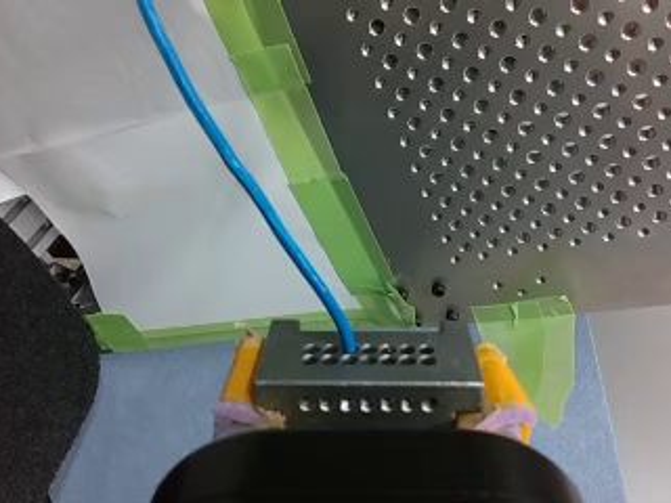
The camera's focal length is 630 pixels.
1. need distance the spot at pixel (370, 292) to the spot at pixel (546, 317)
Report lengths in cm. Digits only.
13.2
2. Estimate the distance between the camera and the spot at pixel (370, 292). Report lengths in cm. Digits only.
48.8
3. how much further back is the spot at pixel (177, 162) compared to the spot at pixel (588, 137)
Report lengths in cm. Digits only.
10.4
